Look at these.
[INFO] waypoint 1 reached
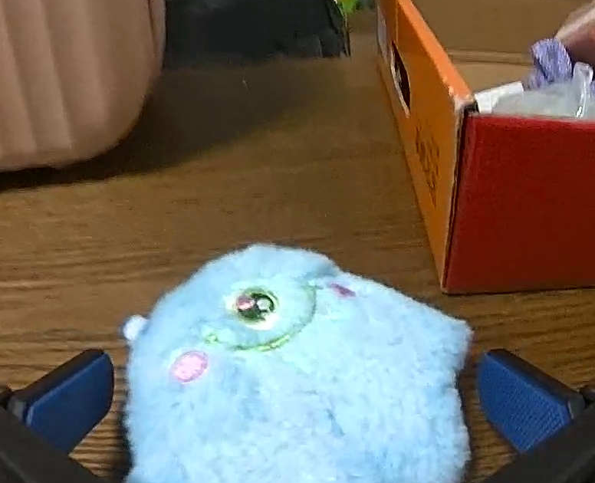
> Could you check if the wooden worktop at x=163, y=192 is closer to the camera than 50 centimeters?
Yep.
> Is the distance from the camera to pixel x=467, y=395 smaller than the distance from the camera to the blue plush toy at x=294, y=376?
Nope.
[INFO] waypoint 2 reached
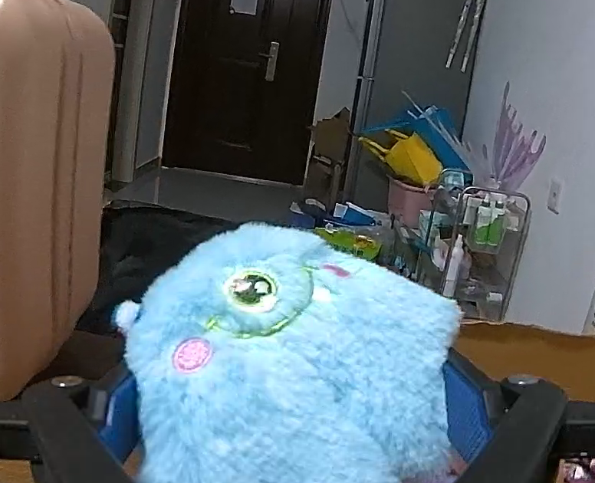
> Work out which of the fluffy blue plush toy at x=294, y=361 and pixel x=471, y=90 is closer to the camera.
The fluffy blue plush toy at x=294, y=361.
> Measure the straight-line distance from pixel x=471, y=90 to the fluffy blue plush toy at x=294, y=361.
Around 282.1 centimeters.
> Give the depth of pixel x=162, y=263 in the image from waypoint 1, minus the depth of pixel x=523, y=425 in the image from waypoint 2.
12.5 centimeters.
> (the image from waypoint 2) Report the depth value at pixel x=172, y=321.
Around 12.7 centimeters.
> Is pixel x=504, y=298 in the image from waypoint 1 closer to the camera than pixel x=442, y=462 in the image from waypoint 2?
Nope.
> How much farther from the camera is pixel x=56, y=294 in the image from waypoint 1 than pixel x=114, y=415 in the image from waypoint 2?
9.1 centimeters.
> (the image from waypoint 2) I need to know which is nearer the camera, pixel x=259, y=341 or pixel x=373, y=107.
Pixel x=259, y=341.
